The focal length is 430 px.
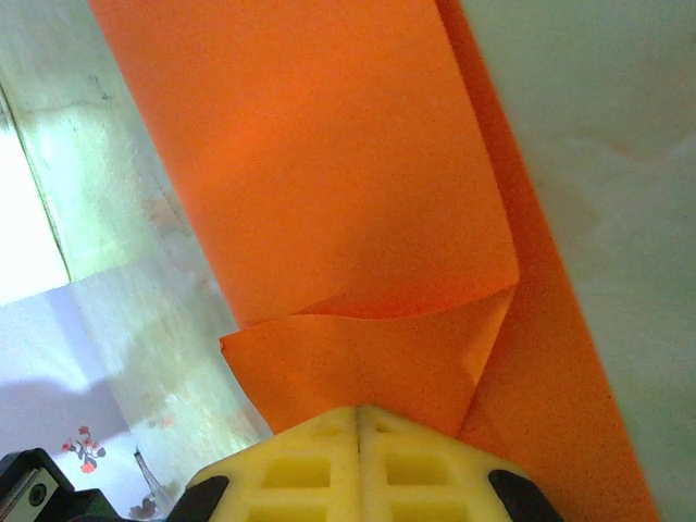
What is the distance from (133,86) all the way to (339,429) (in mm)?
115

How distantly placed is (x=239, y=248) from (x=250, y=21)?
0.178 feet

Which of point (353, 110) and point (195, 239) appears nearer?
point (353, 110)

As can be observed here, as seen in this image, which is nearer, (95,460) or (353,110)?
(353,110)

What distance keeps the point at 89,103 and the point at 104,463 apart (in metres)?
0.66

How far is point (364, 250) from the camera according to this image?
0.07 meters

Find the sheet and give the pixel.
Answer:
[327,163]

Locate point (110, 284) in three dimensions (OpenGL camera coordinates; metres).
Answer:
(-0.158, -0.015, -0.276)

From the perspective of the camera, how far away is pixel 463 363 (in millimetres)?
66

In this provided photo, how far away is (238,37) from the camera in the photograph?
3.14 inches

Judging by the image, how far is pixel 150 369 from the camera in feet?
0.91

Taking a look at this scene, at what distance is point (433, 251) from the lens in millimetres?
63

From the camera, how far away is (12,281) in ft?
1.31

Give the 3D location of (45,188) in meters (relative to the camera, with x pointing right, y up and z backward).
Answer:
(-0.250, 0.060, -0.343)

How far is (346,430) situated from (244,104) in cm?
6.7

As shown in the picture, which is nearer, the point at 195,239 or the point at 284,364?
the point at 284,364

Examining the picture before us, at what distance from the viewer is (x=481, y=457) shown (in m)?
0.07

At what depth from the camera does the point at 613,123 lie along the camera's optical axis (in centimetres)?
4.1
